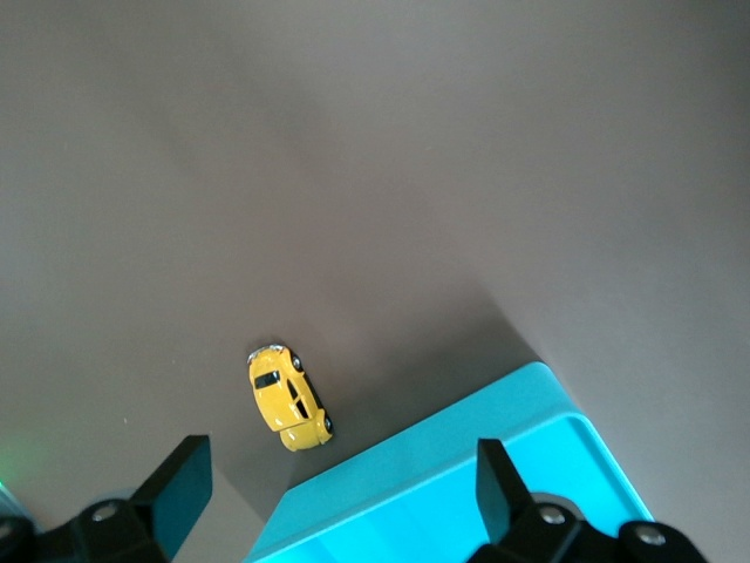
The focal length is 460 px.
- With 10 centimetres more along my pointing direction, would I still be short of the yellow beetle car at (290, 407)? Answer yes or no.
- yes
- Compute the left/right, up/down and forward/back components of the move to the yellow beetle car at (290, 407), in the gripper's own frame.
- left 6.5 centimetres, down 7.8 centimetres, forward 23.2 centimetres
